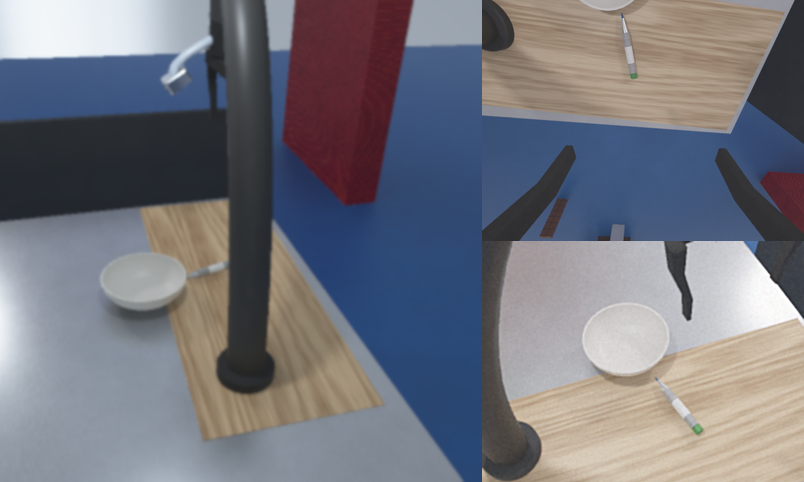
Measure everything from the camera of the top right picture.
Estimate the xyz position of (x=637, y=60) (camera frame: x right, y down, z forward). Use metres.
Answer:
(-0.011, -0.128, 0.337)

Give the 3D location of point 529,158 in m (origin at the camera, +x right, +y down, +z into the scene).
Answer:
(-1.045, 0.353, 1.466)

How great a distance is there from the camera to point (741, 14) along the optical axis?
0.29m

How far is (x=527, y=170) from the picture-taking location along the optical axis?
1552 millimetres

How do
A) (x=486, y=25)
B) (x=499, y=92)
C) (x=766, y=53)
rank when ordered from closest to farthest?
(x=486, y=25), (x=766, y=53), (x=499, y=92)

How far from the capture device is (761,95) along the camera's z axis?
2.042ft

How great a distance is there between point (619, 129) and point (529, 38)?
39.94 inches

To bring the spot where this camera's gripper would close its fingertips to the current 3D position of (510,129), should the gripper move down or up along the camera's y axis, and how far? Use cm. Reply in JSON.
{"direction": "down", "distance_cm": 5.6}

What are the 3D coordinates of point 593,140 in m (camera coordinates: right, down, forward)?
(-0.425, 0.170, 1.357)

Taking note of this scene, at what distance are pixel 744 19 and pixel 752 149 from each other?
1.45 metres

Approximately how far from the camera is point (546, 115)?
40.9 cm

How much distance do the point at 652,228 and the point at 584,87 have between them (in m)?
2.41

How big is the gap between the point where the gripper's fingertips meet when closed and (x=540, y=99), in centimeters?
37.9

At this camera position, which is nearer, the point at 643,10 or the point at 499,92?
the point at 643,10

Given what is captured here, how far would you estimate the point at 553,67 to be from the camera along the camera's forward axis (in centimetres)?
34.3

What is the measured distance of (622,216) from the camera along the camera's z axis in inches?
78.95

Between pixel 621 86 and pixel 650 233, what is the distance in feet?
8.32

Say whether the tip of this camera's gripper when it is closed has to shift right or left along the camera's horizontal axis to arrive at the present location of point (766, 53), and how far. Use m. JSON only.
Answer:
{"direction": "right", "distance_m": 0.258}

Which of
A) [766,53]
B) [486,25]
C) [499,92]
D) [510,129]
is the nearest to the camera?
[486,25]

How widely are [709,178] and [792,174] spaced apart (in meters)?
0.80

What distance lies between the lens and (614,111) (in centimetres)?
40.2

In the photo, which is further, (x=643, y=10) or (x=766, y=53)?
(x=766, y=53)

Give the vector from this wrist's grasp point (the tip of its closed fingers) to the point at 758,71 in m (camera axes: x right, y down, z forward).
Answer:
(0.255, -0.131, 0.245)

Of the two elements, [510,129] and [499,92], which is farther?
[510,129]

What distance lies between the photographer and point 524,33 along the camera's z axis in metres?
0.31

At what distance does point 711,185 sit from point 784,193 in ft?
1.95

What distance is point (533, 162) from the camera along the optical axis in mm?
1491
